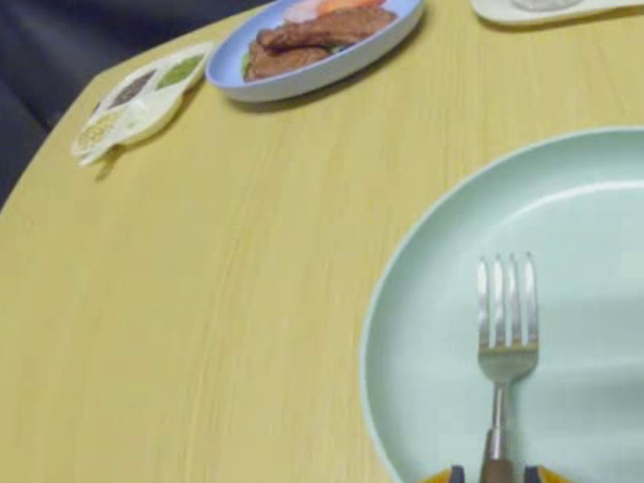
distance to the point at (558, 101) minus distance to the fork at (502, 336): 0.084 m
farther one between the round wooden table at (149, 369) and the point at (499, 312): the round wooden table at (149, 369)
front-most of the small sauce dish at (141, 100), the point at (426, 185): the point at (426, 185)
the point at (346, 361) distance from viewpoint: 0.239 m
